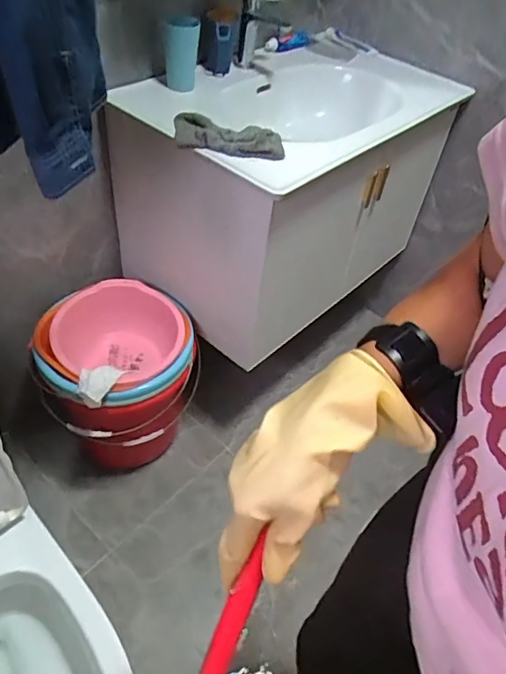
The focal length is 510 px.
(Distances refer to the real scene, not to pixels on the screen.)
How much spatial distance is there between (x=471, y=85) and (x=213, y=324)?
0.93m

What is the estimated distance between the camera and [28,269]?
116.7cm

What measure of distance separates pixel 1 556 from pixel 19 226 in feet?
2.11

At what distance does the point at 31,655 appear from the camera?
937mm

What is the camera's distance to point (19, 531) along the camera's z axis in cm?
86.5

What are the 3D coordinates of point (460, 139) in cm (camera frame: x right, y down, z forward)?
(60.2, -57.4, 148.0)

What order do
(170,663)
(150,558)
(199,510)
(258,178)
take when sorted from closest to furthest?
1. (258,178)
2. (170,663)
3. (150,558)
4. (199,510)

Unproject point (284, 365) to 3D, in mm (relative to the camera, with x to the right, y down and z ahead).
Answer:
(103, 95, 1692)

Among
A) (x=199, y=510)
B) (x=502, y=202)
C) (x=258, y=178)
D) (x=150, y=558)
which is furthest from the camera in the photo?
(x=199, y=510)

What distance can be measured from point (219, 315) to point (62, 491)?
0.59 metres

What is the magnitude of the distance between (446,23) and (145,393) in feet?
4.61

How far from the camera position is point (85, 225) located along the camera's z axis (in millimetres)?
1218

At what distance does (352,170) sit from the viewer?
1.04m

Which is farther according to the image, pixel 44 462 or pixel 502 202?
pixel 44 462

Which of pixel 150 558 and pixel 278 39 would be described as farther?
pixel 278 39

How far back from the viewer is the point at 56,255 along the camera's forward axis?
1206 millimetres

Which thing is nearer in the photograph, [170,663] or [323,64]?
[170,663]

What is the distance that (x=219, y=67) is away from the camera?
126.8cm

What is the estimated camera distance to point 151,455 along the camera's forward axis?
1.53 meters

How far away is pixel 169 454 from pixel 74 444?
270 millimetres

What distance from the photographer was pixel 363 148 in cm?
103.7

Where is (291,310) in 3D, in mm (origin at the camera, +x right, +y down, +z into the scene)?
(97, -68, 1294)

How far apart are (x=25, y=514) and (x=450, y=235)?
1.45 metres
